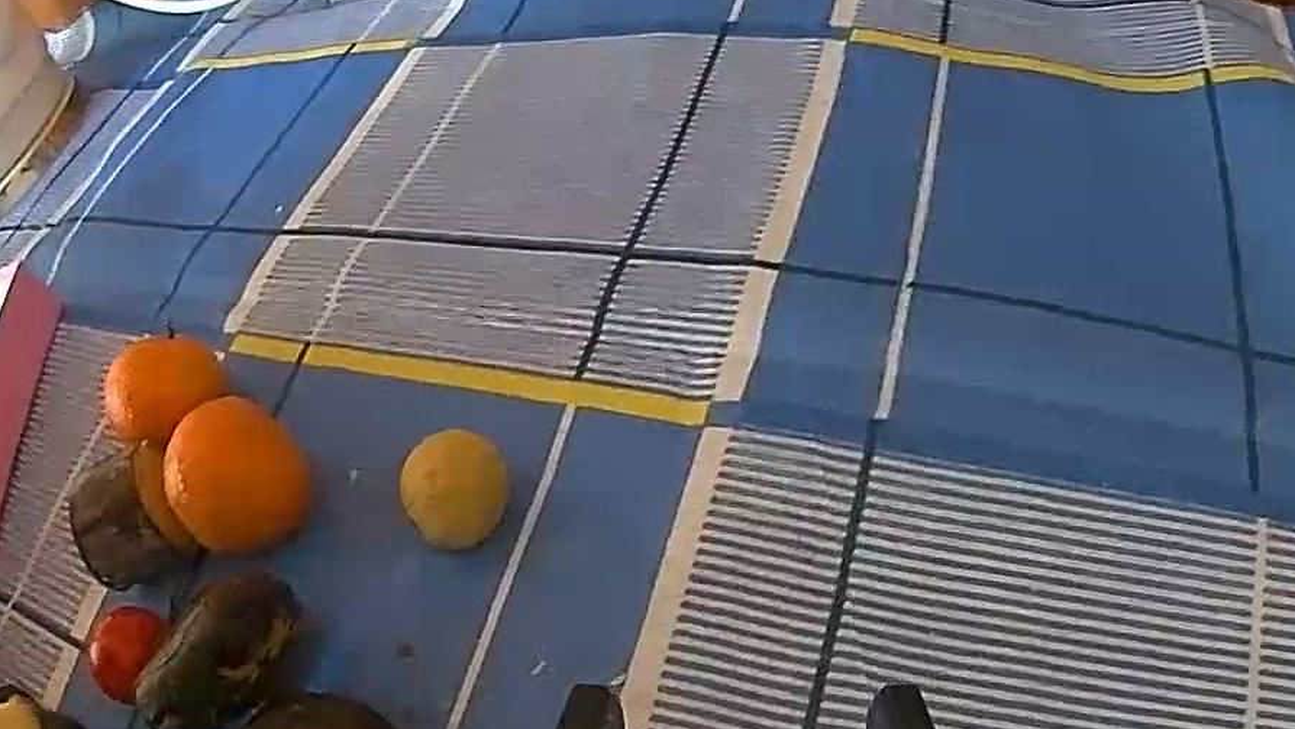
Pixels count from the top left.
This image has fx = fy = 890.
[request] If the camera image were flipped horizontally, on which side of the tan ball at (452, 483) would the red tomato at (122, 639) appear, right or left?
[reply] Right
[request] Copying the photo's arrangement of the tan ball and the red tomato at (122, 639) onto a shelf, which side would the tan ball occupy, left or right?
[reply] Right
